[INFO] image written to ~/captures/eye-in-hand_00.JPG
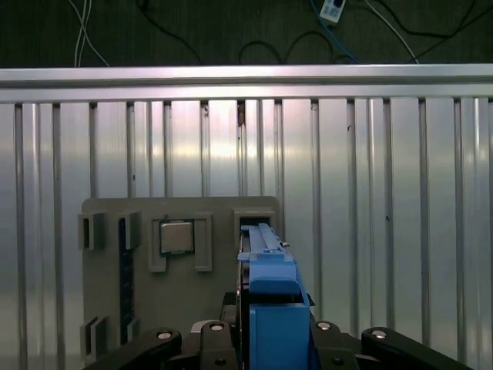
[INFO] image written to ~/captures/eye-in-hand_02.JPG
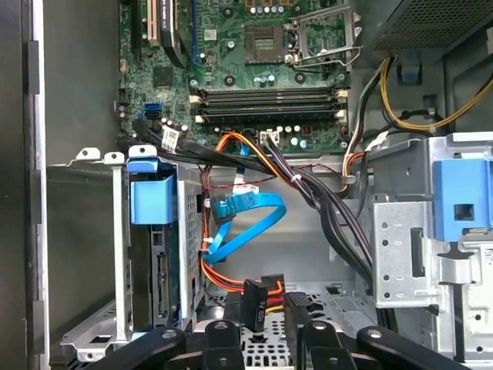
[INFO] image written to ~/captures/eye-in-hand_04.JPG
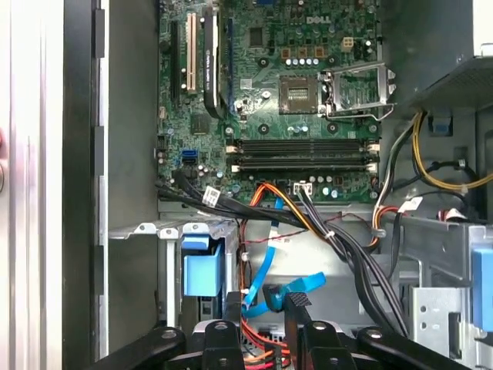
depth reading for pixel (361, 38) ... 33.2 cm
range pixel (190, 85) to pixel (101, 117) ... 15.5 cm
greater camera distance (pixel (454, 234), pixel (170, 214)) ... pixel (170, 214)
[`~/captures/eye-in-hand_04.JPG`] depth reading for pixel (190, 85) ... 33.1 cm
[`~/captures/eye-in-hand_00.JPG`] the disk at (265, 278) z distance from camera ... 11.7 cm
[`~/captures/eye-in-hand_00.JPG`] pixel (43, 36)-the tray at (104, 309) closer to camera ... the tray at (104, 309)
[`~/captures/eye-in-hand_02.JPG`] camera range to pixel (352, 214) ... 24.3 cm
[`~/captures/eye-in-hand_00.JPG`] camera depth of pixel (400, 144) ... 33.6 cm
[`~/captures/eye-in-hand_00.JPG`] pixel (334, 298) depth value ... 33.3 cm
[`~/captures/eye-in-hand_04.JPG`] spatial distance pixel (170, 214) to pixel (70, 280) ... 16.7 cm
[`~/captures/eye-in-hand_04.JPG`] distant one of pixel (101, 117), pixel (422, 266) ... pixel (422, 266)
